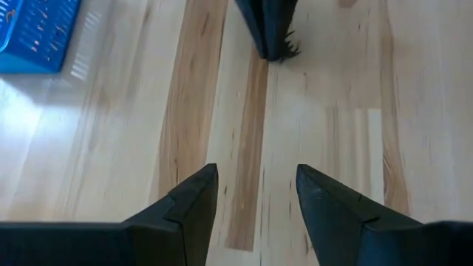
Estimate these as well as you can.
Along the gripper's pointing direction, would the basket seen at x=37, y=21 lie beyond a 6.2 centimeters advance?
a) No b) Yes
b

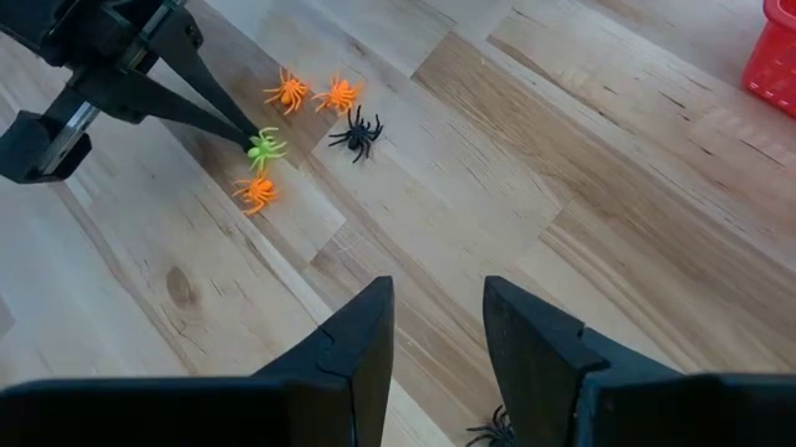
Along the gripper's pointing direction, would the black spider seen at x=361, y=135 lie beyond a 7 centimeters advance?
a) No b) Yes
b

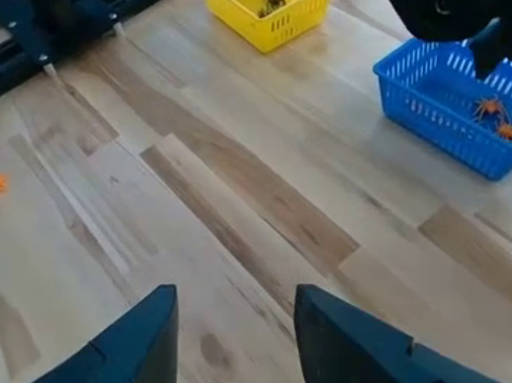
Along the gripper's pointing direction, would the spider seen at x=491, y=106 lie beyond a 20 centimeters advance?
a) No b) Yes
b

